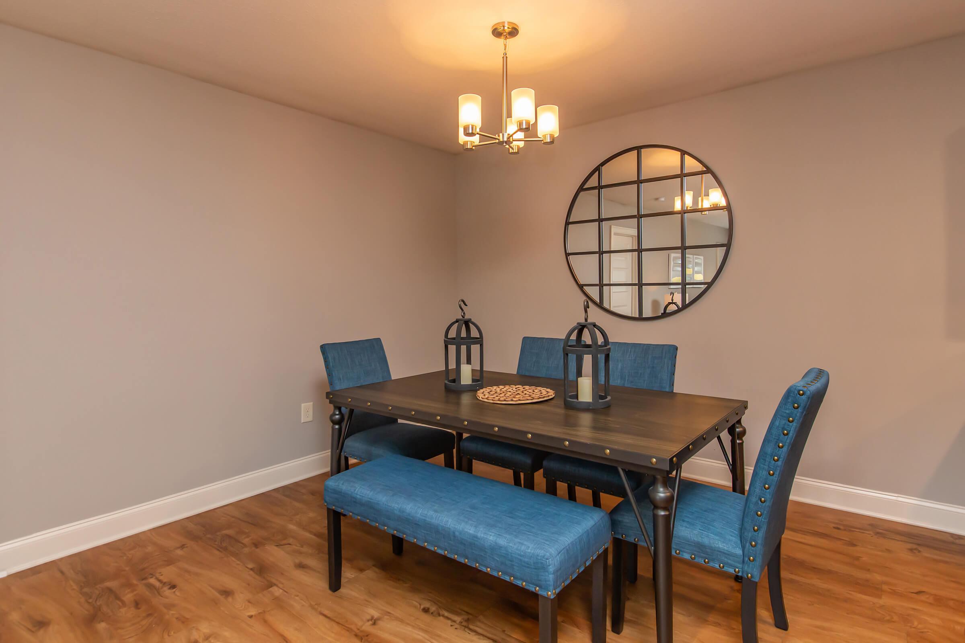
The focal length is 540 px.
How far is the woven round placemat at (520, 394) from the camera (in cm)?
229.1
